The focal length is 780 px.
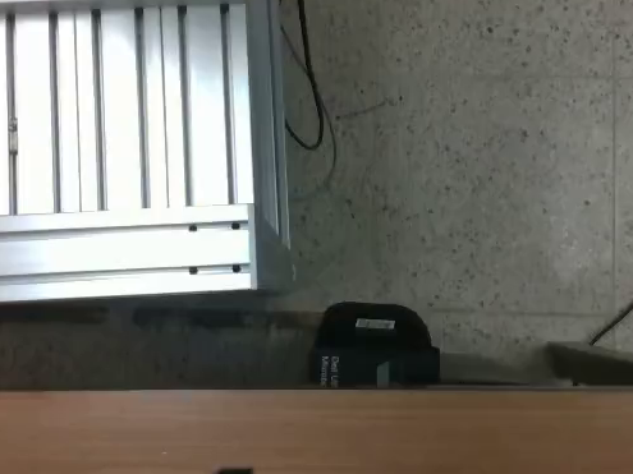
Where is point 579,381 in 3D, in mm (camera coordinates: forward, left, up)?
(1147, -382, -209)

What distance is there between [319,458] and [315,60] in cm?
90.3

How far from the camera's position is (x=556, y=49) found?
1.36 meters

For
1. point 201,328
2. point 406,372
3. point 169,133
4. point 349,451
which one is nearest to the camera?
point 169,133

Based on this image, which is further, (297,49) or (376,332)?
(297,49)

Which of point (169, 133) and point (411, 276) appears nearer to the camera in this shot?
point (169, 133)

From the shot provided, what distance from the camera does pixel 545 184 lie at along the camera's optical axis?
134.1 cm

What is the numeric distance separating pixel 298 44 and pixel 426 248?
0.42 m

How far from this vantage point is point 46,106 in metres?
0.54

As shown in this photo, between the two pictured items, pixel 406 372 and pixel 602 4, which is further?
pixel 602 4

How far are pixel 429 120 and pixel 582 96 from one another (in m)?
0.27

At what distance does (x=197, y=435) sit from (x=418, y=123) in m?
0.88

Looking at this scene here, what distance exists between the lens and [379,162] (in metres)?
1.34

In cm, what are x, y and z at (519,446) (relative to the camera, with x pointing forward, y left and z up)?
(58.7, -15.1, -15.5)

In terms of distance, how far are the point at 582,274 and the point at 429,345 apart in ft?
1.80

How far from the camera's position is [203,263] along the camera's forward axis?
1.737 ft

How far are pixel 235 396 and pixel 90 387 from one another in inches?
4.34

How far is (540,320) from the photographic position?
1.32m

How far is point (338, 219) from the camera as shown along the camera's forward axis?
1.34 meters

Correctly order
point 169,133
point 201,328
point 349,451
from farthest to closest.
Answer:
point 201,328
point 349,451
point 169,133

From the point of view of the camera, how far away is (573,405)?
0.59 metres

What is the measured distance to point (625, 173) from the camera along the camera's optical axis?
134.3 cm

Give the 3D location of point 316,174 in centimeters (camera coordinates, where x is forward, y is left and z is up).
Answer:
(134.2, 0.0, 10.8)
